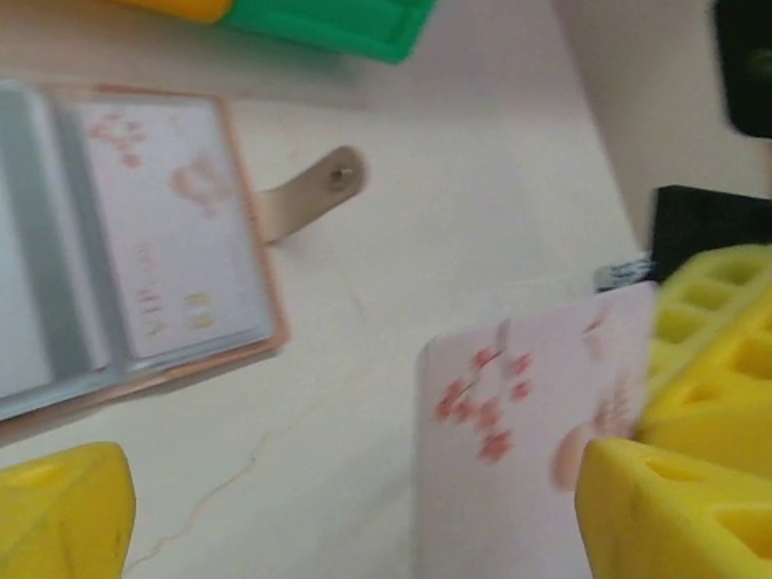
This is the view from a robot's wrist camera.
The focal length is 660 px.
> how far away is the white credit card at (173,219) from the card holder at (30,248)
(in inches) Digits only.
2.0
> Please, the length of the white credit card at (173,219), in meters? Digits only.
0.088
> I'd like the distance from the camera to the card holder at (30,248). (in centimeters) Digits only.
18.4
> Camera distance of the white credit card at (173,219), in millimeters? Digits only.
225
